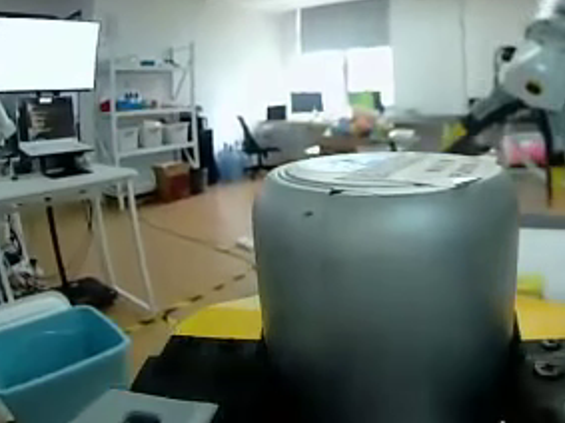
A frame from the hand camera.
<question>Is pixel (276, 80) more distant from the camera than 10 m? Yes or no?</question>
<answer>No.</answer>
<question>What's the camera's distance to pixel (512, 78), in meters? Just the number.</question>
<answer>0.44</answer>
<question>depth check: pixel (262, 144) vs pixel (68, 266), which is farther</question>
<answer>pixel (262, 144)</answer>
<question>If you stretched a string from pixel (190, 110) straight to pixel (68, 266), how long would it be, in meters? Just the number.</question>
<answer>2.76</answer>
<question>Can you estimate how far pixel (532, 52) is from pixel (132, 200), in meters? Just the number.</question>
<answer>1.78</answer>
<question>Would you say pixel (132, 200) lies more than 1.4 m from where the camera is? Yes or no?</question>
<answer>Yes.</answer>
